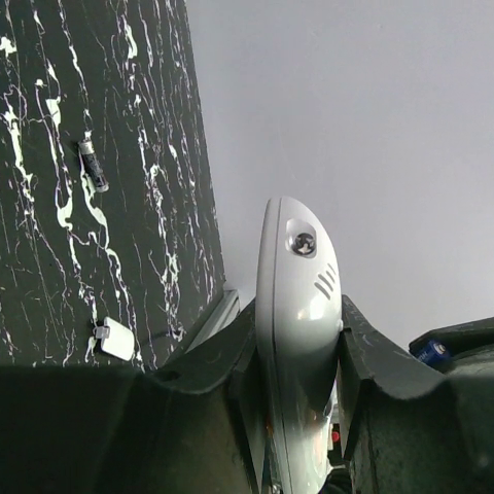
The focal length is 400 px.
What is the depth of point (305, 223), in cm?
10.0
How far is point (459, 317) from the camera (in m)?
0.836
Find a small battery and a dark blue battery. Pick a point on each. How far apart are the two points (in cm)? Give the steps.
Small battery: at (94, 169), depth ~ 32.5 cm
Dark blue battery: at (434, 352), depth ~ 16.1 cm
Difference in the image plane ~ 25.0 cm
Depth difference = 32.5 - 16.1 = 16.4 cm
Total distance = sqrt(difference in the image plane**2 + depth difference**2) = sqrt(25.0**2 + 16.4**2) = 29.9 cm
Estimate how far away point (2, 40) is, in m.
0.246
